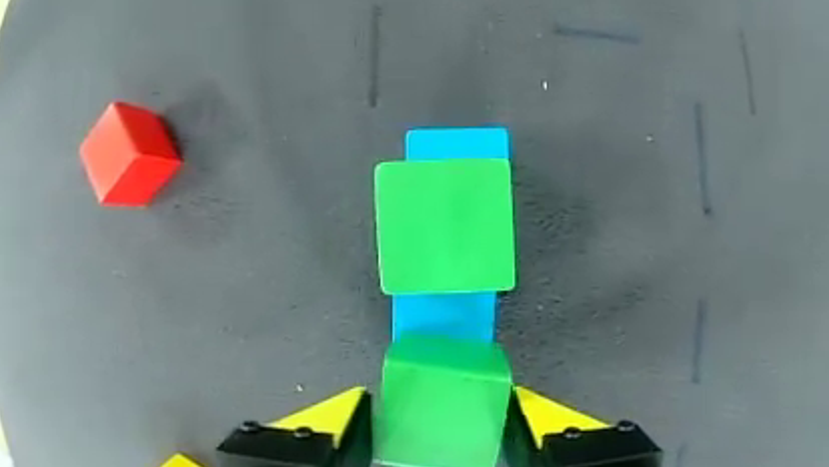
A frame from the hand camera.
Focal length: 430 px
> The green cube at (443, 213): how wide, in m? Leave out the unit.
0.030
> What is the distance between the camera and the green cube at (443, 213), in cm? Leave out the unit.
9.2
